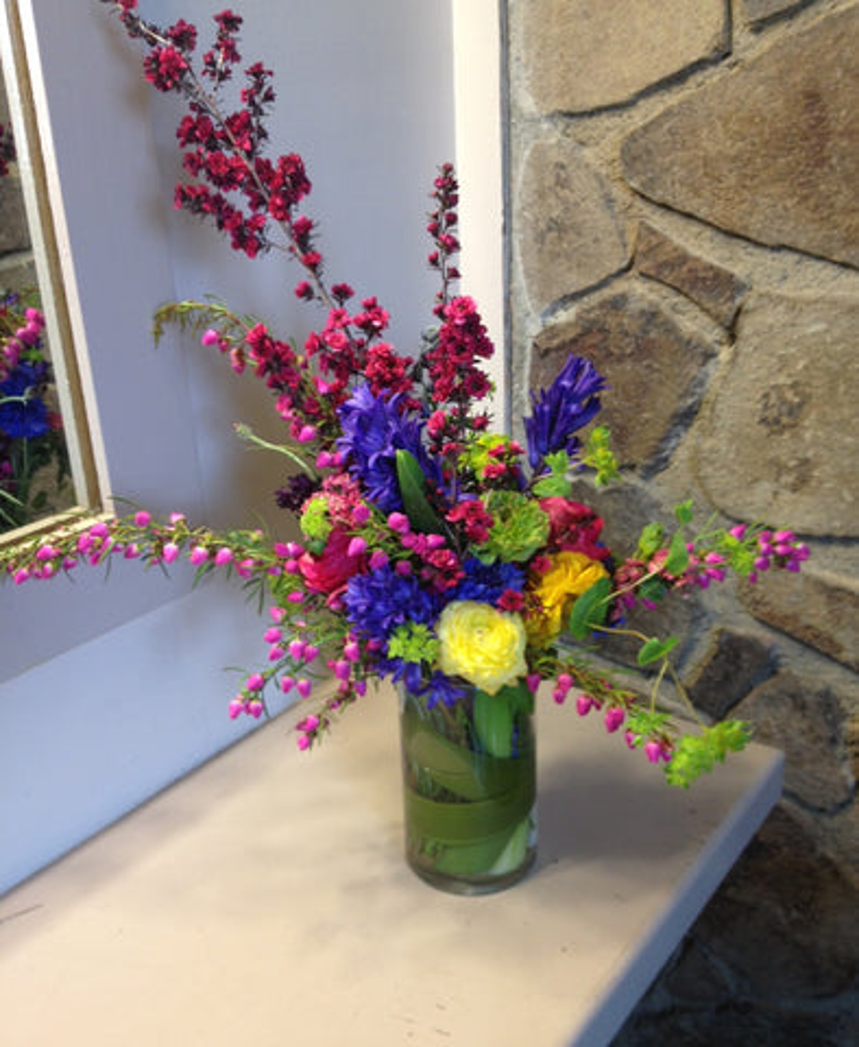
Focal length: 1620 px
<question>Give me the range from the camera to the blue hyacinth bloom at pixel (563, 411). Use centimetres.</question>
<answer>125.7 cm</answer>
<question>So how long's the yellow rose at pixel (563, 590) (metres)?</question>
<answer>0.076 m</answer>
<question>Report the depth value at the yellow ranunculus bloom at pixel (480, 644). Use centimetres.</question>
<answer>121.0 cm</answer>
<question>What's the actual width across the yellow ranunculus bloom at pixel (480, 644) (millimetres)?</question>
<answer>76 mm</answer>
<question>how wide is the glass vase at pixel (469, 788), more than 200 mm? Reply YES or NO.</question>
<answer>NO</answer>
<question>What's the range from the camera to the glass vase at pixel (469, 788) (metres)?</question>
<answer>1.328 m</answer>
